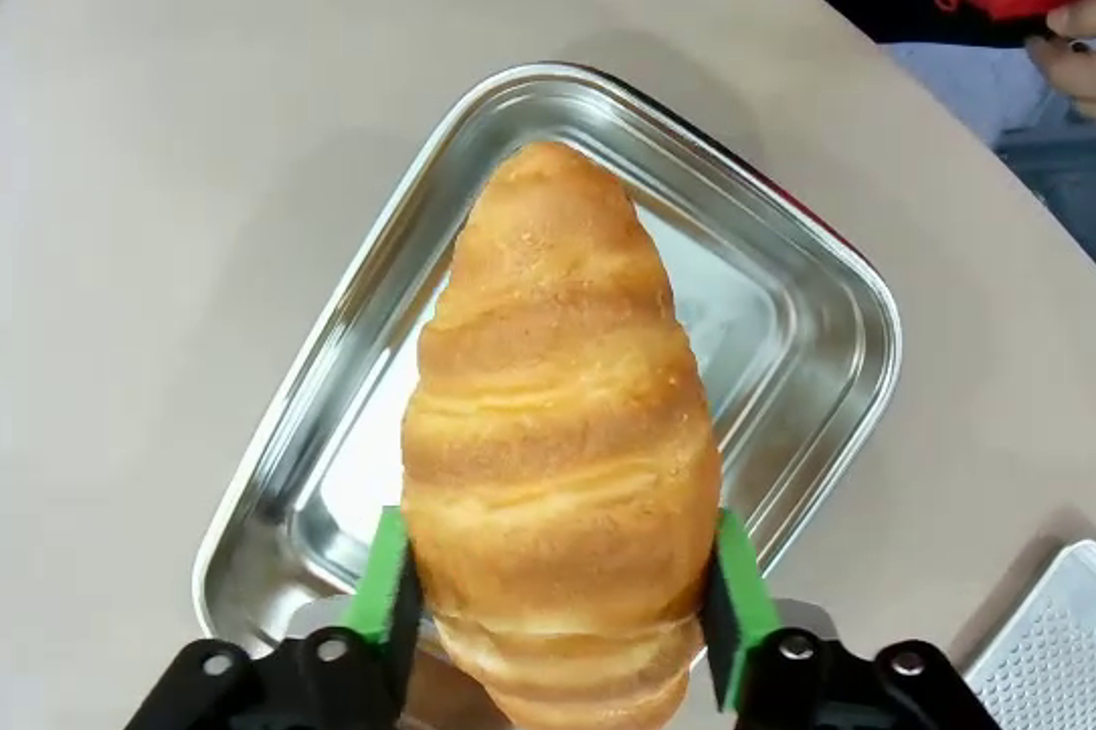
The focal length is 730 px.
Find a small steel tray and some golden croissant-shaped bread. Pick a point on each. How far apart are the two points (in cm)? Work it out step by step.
Small steel tray: at (789, 318), depth ~ 21.5 cm
Golden croissant-shaped bread: at (559, 502), depth ~ 11.5 cm
Difference across the image ~ 7.6 cm
Depth difference = 21.5 - 11.5 = 10.0 cm
Total distance = sqrt(difference across the image**2 + depth difference**2) = sqrt(7.6**2 + 10.0**2) = 12.6 cm
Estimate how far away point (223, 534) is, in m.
0.173
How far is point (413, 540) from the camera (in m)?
0.126
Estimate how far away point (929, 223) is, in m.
0.217
